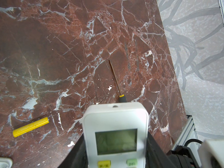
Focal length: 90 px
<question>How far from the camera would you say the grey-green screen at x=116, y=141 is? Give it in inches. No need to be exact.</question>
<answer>About 3 in</answer>
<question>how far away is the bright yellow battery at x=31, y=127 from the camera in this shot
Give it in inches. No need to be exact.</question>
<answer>About 6 in</answer>
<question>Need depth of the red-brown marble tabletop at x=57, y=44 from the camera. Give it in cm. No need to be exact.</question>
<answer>About 20 cm</answer>
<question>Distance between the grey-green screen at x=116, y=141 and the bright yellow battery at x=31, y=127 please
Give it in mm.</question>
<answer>About 154 mm</answer>
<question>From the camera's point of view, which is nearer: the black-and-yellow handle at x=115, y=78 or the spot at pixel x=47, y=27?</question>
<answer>The spot at pixel x=47, y=27</answer>
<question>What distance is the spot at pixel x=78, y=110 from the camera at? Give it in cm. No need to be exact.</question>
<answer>About 21 cm</answer>
